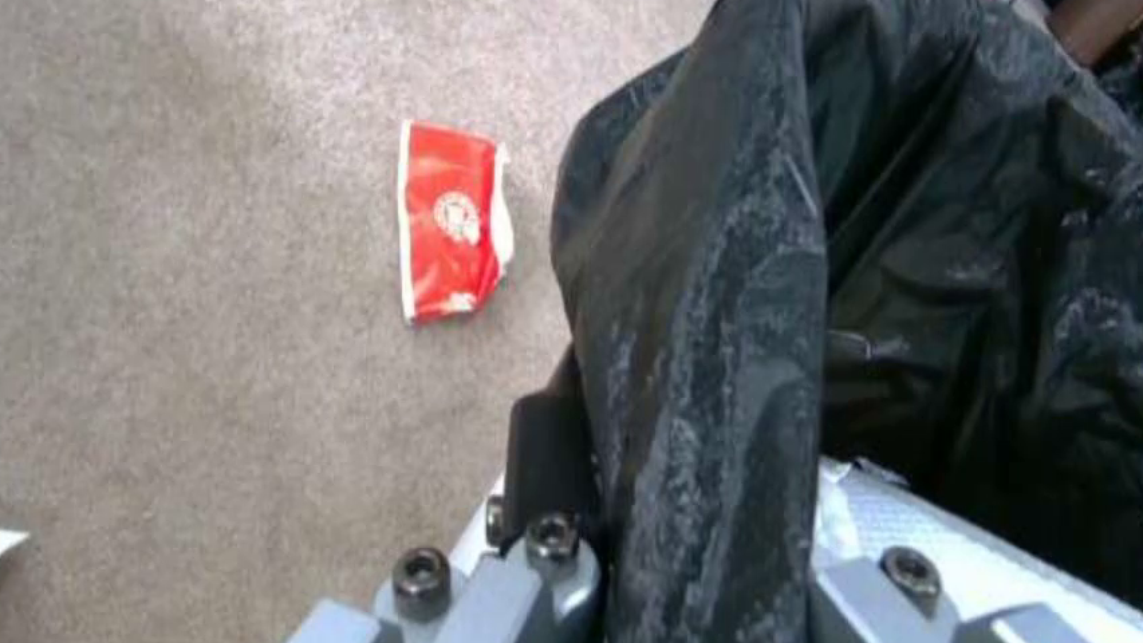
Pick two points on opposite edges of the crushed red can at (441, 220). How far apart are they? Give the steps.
Physical size ≈ 9.3 cm
Endpoints: (400, 222), (508, 218)
Apparent size = √((508 − 400)² + (222 − 218)²) = 108 px
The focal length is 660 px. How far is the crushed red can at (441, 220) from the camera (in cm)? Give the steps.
Depth = focal length × physical size / apparent size = 660 × 9.3 / 108 = 56.8 cm
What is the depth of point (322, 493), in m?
0.448
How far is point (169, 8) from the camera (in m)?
0.550
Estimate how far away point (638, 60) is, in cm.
88.4
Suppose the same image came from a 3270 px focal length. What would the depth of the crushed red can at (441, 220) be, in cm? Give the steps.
Depth = focal length × physical size / apparent size = 3270 × 9.3 / 108 = 281.6 cm
